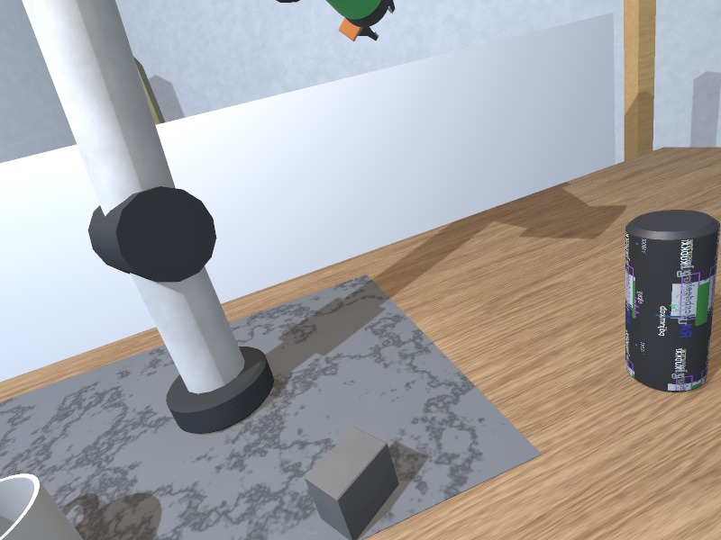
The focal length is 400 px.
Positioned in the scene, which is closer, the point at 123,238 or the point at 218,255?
the point at 123,238

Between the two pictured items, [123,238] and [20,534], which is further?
[123,238]

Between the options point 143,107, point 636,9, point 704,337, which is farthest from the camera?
point 636,9

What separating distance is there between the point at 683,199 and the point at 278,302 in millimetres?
679

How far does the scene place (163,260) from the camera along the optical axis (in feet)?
1.132

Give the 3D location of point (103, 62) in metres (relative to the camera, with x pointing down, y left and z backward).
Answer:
(-0.162, 0.200, -0.313)

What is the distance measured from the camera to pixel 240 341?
571mm

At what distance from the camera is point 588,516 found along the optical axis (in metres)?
0.245

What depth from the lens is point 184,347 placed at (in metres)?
0.389

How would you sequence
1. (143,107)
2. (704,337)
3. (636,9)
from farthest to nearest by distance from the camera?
(636,9), (143,107), (704,337)

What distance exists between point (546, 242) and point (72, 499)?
0.660 meters

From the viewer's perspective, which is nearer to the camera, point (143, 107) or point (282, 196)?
point (143, 107)

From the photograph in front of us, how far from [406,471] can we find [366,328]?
229mm

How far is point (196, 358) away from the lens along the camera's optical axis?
39.3 cm

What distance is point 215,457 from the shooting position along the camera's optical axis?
36.9 centimetres

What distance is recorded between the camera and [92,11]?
1.002 feet

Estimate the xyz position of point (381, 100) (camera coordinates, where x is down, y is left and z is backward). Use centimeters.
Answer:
(-36.3, -4.5, -85.9)

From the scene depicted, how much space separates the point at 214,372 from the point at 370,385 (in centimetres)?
15.8

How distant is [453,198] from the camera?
0.981 meters

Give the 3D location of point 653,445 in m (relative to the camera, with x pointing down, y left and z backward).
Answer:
(0.121, -0.202, -0.276)

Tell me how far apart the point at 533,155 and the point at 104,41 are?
958 millimetres

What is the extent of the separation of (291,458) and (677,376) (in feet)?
1.022

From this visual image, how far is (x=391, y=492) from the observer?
0.950 ft
